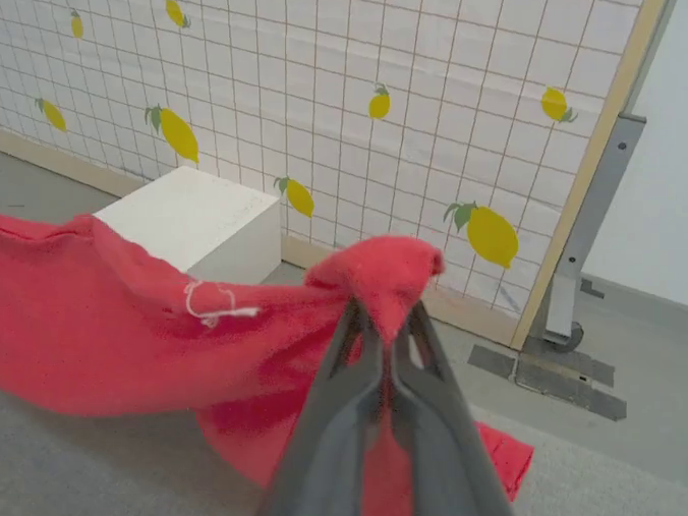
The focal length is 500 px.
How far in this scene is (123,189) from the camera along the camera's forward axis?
1.089 meters

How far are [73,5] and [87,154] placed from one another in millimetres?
308

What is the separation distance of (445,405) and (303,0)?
28.25 inches

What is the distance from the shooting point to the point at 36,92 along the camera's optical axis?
3.459ft

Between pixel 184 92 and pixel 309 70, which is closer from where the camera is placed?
pixel 309 70

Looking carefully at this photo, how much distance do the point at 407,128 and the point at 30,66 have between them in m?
0.807

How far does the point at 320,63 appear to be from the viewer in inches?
28.42

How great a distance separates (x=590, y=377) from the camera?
0.772 meters

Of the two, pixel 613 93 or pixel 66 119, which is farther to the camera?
pixel 66 119

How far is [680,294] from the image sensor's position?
2.687 feet

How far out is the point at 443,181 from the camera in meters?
0.728

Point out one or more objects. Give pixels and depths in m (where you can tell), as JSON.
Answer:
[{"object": "lemon-patterned panel", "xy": [327, 43], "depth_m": 0.701}, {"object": "white box", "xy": [193, 217], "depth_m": 0.840}, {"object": "garment", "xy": [50, 320]}]

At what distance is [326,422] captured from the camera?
7.1cm

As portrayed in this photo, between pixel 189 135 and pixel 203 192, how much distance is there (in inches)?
4.25

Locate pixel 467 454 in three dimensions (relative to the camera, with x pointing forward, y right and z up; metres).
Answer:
(0.066, 0.016, -0.026)

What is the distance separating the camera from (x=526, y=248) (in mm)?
720

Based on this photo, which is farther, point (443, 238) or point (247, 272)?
point (247, 272)

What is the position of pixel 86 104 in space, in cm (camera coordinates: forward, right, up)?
(100.2, -50.0, 30.0)
